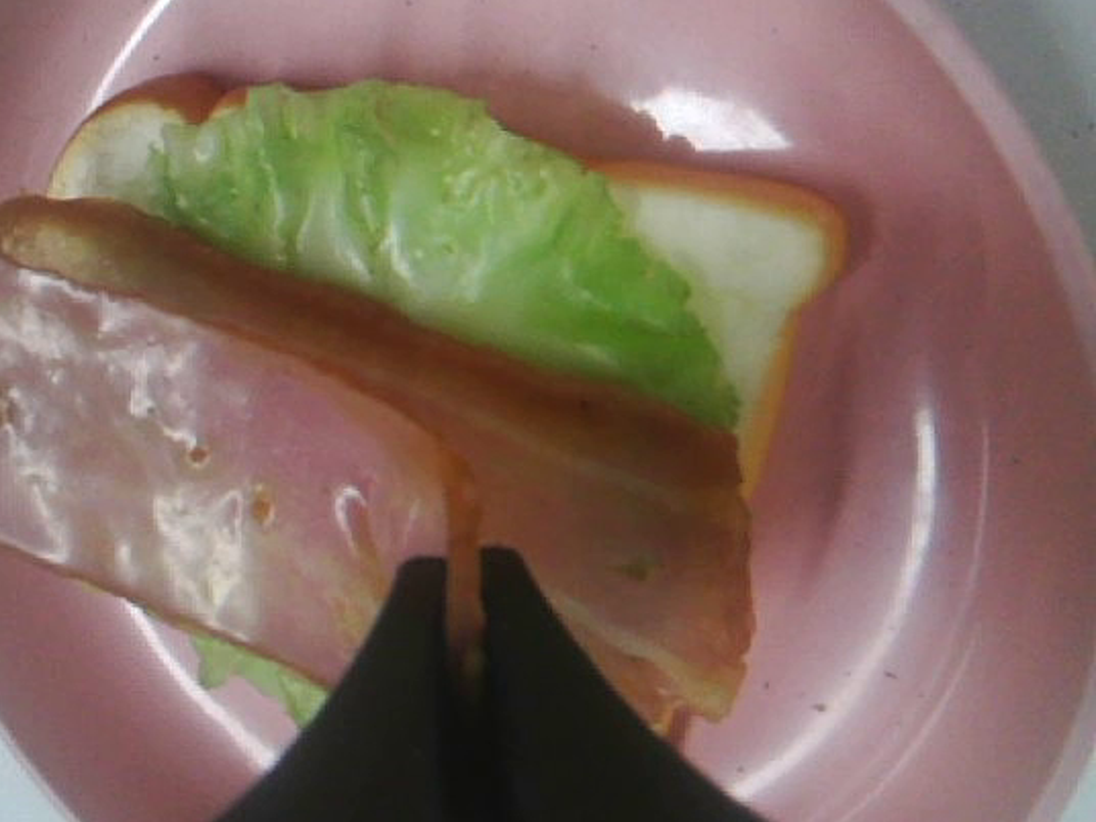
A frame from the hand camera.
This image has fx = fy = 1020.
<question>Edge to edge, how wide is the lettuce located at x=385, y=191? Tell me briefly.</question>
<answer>I'd estimate 3.0 cm.</answer>
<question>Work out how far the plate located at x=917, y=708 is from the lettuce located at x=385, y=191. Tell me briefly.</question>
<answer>That's roughly 11.0 cm.</answer>
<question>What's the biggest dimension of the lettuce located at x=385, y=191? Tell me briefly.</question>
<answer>Best guess, 7.9 cm.</answer>
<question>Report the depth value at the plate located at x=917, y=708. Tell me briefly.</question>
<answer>Roughly 15.4 cm from the viewpoint.</answer>
